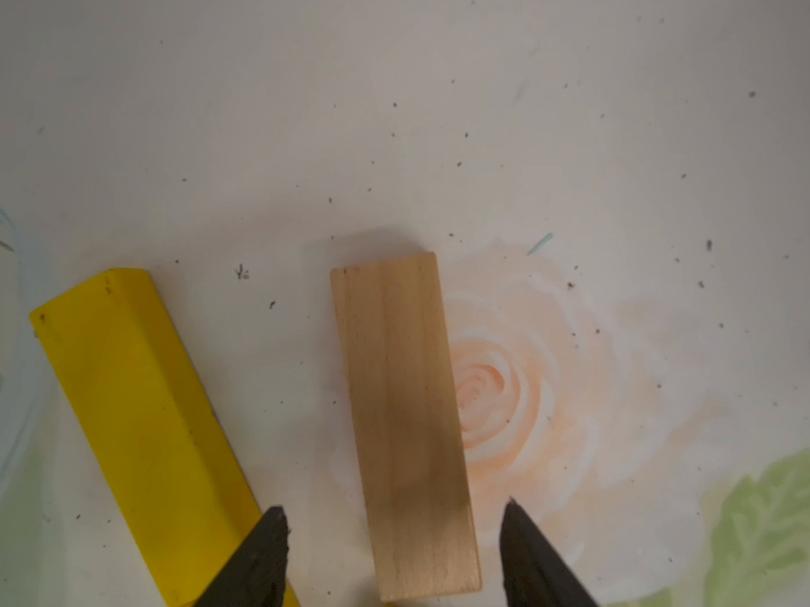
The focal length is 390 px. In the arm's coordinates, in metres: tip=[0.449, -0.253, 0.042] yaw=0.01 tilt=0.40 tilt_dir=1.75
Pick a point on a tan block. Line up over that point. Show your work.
Tan block: pixel (405, 422)
Where the gripper would land: (402, 498)
Offset right in the picture: about 0.000 m
Offset up in the picture: about 0.021 m
Picture right, in the arm's axes = (cos(yaw), sin(yaw)) = (cos(0.01), sin(0.01)) = (1.000, 0.010)
Picture up, in the arm's axes = (-sin(yaw), cos(yaw)) = (-0.010, 1.000)
Move = offset right * picture right + offset up * picture up = 0.000 * (1.000, 0.010) + 0.021 * (-0.010, 1.000) = (0.000, 0.021) m
Goal = tip + move = (0.449, -0.253) + (0.000, 0.021) = (0.449, -0.232) m
Length of the move = sqrt(0.000^2 + 0.021^2) = 0.021 m
Already lined up (within 0.02 m)? 0.021 >= 0.02, so no
